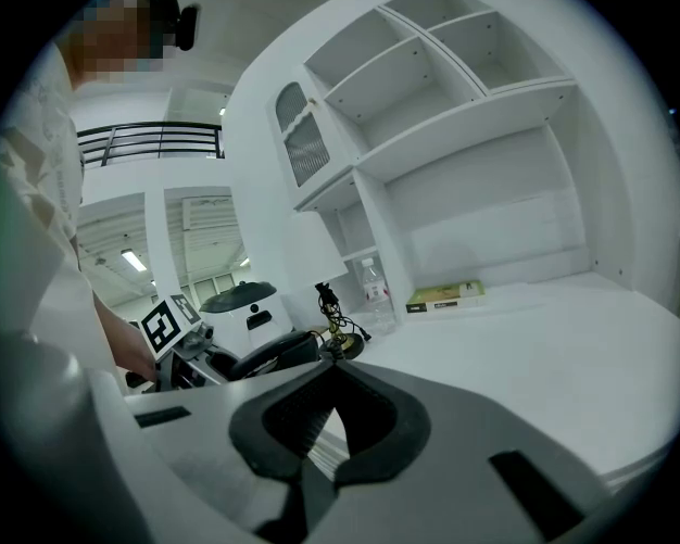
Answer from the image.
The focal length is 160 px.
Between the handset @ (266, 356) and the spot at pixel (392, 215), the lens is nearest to the handset @ (266, 356).
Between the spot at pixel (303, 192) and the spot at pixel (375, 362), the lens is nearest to the spot at pixel (375, 362).
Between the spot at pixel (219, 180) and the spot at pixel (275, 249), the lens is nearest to the spot at pixel (275, 249).
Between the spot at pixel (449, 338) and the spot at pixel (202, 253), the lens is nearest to the spot at pixel (449, 338).
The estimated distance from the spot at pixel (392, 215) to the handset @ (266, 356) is 57.8 centimeters.
